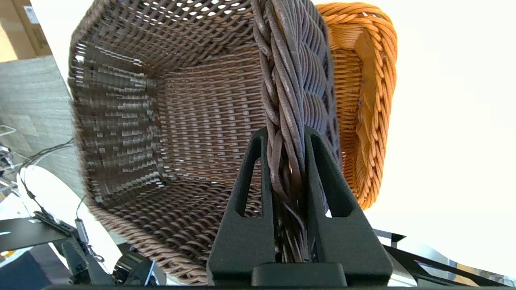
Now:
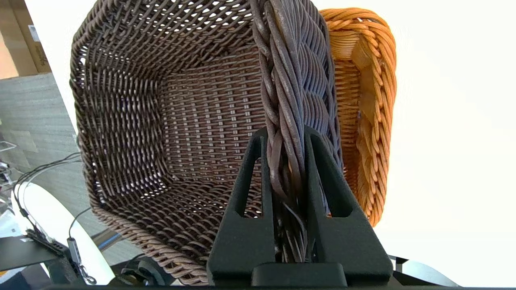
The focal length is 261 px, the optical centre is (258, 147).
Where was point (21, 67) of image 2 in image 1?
[19, 50]
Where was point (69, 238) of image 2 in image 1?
[77, 219]
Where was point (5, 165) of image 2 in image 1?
[5, 149]
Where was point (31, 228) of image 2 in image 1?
[39, 209]
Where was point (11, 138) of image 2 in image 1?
[11, 122]
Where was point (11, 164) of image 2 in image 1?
[11, 148]
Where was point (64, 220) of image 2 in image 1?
[71, 201]
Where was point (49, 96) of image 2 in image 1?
[47, 79]
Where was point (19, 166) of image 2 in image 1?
[21, 150]
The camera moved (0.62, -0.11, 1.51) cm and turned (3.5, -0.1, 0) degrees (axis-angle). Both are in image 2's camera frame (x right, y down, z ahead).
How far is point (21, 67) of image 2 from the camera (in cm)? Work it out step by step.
Same point in image 1: (19, 50)
Lens distortion: small
With the camera's turn undone = (19, 50) rotated by (-3.5, 0.1, 0) degrees = (25, 68)
Disparity in x = 25 - 21 = 4 px, too small to triangulate
Depth by eye: about 109.7 cm
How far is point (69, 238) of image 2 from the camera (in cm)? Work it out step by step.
Same point in image 1: (77, 219)
Lens distortion: small
With the camera's turn undone = (77, 219) rotated by (-3.5, 0.1, 0) degrees = (74, 236)
Disparity in x = 74 - 69 = 5 px, too small to triangulate
Depth by eye: about 93.3 cm
